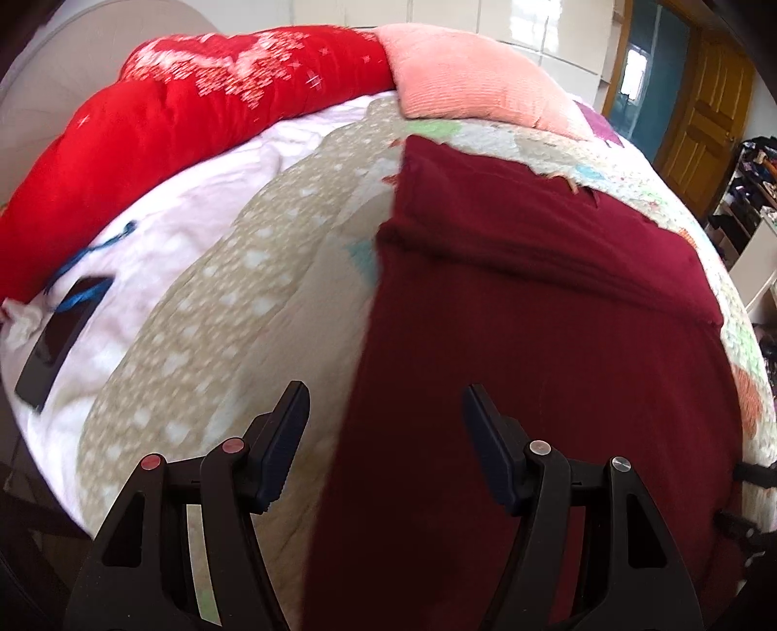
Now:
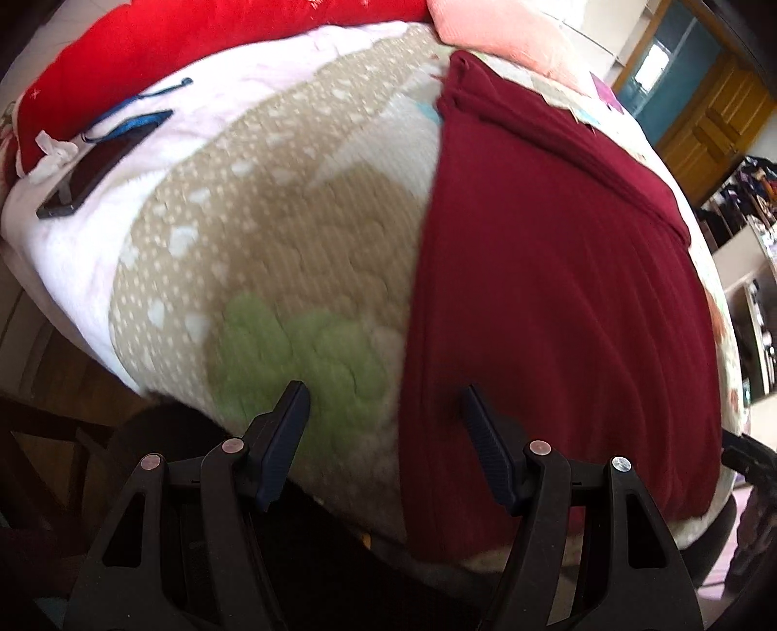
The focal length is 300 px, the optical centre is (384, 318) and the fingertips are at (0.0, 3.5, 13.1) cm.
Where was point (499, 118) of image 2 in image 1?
[456, 252]
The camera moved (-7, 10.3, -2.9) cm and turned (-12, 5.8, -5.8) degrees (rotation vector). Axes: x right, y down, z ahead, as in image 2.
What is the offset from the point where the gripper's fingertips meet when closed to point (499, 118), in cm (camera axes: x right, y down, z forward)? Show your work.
Match in image 1: (456, 252)
Lens distortion: too large to triangulate
Depth by eye ≈ 22.0 cm
Right of the camera ≈ 10.7 cm
Down from the camera ≈ -18.7 cm
Offset = (right, down, depth) - fingertips = (10.7, -18.7, 22.0) - (0.0, 3.5, 13.1) = (10.7, -22.2, 8.9) cm
Is that point where the fingertips would close? no
